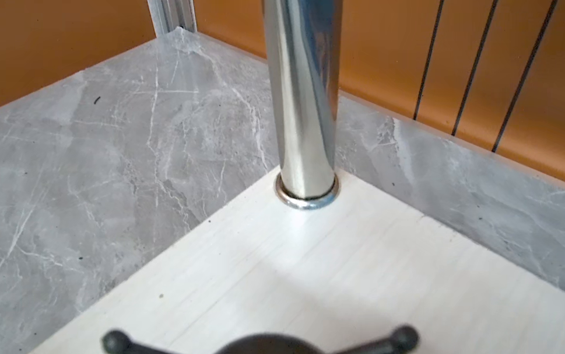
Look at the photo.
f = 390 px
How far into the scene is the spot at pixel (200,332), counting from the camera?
I'd estimate 0.136 meters.
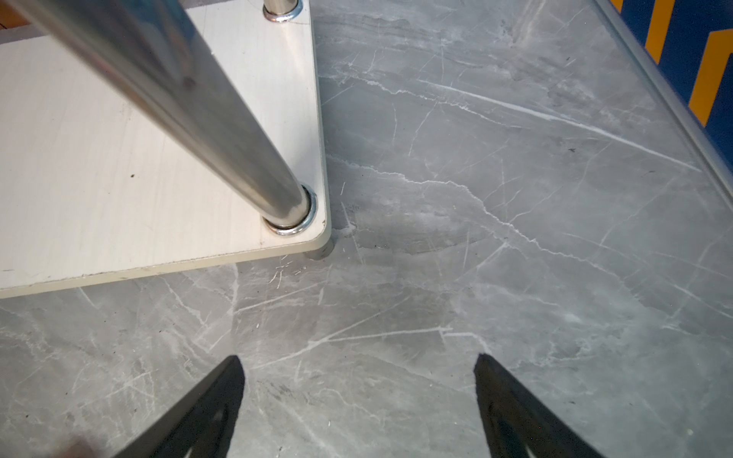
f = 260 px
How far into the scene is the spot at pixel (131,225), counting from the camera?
I'd estimate 0.147 meters.
